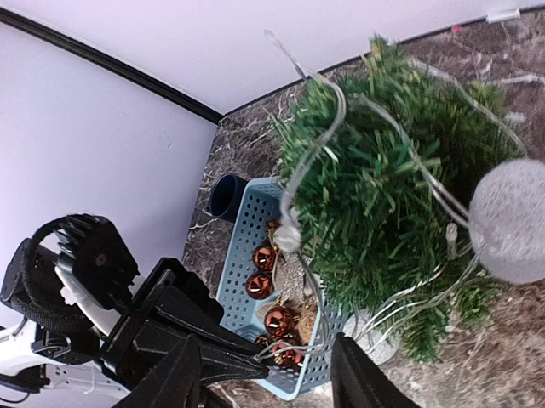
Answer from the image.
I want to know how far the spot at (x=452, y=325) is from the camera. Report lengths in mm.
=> 266
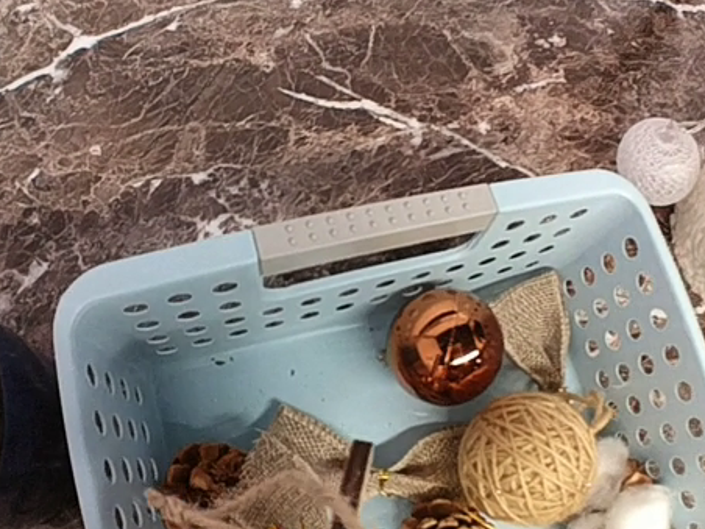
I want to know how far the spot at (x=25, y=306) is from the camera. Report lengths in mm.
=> 220
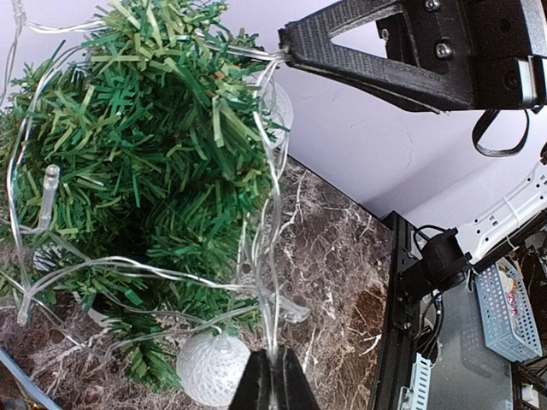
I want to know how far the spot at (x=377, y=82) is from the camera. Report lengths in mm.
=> 101
